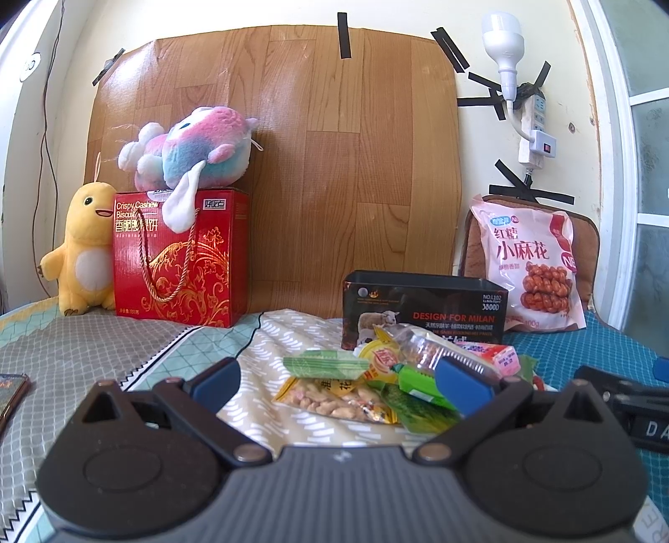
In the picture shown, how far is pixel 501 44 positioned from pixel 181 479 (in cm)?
61.0

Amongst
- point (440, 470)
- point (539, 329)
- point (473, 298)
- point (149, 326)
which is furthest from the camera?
point (539, 329)

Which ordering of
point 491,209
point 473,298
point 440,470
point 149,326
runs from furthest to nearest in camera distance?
point 491,209 > point 149,326 > point 473,298 > point 440,470

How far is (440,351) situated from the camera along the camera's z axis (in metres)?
0.21

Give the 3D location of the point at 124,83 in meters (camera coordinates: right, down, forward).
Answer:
(-0.452, -0.425, 0.420)

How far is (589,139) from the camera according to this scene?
500mm

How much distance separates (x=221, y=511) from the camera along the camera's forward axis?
40 mm

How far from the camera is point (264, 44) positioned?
43.5cm

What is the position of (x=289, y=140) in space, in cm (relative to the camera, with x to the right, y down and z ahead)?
(-8.9, -24.7, 47.7)

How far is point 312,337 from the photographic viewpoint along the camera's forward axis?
40.7 centimetres

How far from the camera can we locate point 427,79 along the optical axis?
1.518ft

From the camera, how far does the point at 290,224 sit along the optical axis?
20.00 inches

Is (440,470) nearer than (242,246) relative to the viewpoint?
Yes

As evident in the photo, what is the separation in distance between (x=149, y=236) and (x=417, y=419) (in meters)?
0.42

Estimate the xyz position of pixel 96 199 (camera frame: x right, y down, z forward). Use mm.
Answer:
(-390, -140, 365)

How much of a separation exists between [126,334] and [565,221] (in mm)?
778

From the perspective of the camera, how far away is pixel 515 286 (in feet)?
1.43

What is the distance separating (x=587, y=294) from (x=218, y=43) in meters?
0.95

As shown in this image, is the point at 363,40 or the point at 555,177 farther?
the point at 555,177

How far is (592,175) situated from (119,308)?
1.00m

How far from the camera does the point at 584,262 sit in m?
0.55

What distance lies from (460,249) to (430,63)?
14.38 inches

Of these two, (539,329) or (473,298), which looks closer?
(473,298)
